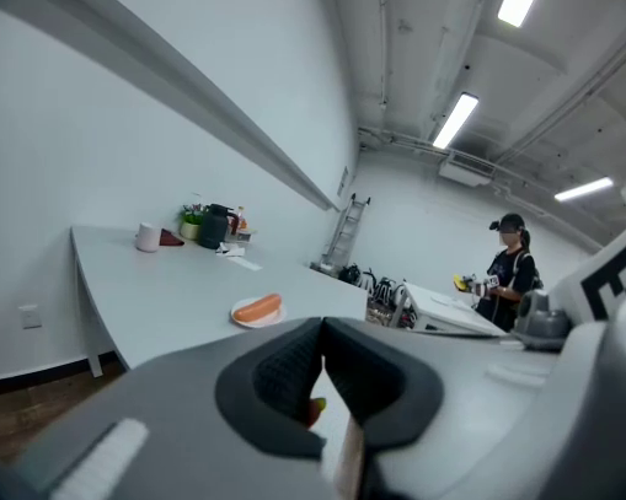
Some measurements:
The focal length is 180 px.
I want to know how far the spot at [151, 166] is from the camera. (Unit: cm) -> The depth is 60.0 centimeters.
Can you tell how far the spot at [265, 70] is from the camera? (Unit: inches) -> 28.7 inches, roughly.
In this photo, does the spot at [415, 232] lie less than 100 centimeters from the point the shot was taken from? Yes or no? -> No.
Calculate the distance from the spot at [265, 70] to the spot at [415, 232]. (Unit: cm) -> Around 341.1 centimeters.
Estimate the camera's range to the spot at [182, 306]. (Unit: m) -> 0.380 meters, roughly.
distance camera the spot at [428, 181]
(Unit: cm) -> The depth is 315.3 centimeters.
